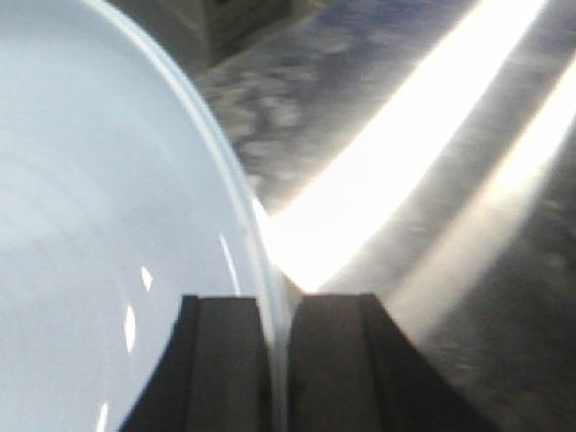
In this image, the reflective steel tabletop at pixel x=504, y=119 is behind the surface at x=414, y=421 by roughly 0.358 m.
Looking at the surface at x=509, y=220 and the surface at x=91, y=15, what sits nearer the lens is the surface at x=91, y=15.
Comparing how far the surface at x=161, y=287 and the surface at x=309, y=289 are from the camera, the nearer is the surface at x=161, y=287.
